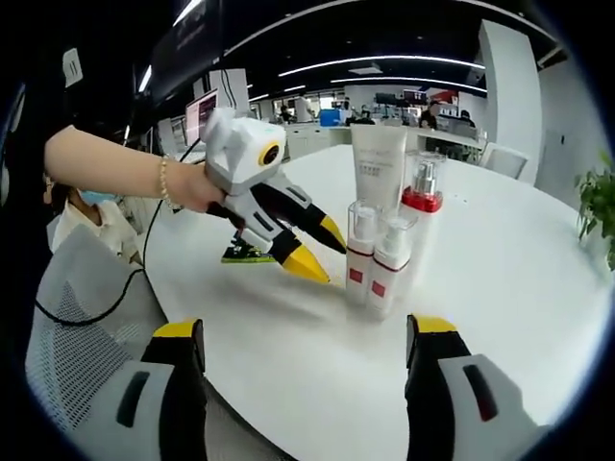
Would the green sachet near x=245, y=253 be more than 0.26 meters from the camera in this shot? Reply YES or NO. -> YES
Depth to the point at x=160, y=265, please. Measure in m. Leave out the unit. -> 0.329
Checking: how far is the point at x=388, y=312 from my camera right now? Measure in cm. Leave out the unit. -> 20.7
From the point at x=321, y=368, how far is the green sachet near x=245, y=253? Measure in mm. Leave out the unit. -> 227
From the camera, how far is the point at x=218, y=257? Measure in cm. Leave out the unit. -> 33.5
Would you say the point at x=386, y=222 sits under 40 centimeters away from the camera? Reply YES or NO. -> YES
